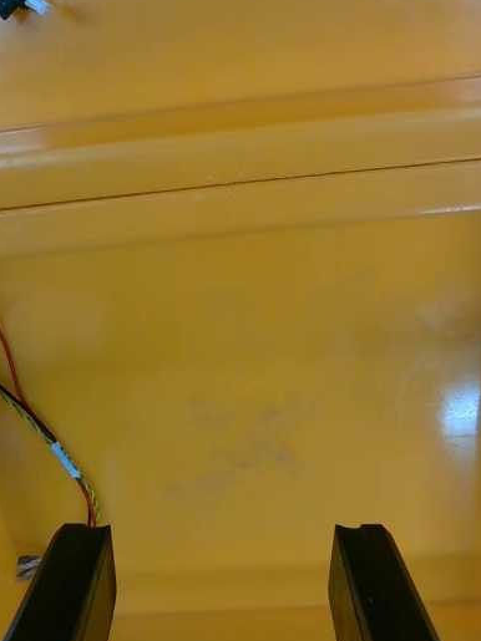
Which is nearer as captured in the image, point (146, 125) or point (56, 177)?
point (56, 177)

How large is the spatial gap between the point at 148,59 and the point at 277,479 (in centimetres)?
21.7

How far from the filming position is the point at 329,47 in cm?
18.2

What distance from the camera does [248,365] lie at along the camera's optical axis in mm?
243

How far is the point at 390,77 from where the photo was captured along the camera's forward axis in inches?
7.34

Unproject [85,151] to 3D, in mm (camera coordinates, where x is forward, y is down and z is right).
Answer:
(137, -48, -44)

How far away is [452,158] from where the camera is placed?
138 mm

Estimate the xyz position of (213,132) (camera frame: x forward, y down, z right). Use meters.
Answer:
(0.136, -0.053, -0.008)

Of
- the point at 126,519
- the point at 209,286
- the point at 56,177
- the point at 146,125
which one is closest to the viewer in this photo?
the point at 56,177

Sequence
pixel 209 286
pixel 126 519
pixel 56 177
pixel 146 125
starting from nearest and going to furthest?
pixel 56 177, pixel 146 125, pixel 209 286, pixel 126 519

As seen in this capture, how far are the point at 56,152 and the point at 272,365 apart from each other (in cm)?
14.4

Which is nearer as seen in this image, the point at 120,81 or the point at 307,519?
the point at 120,81

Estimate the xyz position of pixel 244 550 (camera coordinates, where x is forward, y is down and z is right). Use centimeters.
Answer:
(30.0, 13.8, 0.3)

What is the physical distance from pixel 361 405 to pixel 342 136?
155 mm

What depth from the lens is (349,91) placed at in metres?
0.187

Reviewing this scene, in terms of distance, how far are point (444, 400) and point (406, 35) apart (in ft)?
0.555

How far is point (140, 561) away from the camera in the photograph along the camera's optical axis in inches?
11.96

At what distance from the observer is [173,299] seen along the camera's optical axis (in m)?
0.227

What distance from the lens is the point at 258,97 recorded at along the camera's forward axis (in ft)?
0.619

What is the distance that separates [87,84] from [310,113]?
0.302 ft

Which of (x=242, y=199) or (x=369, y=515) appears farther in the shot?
(x=369, y=515)

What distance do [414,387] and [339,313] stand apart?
0.058 m

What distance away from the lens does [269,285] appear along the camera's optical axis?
225mm
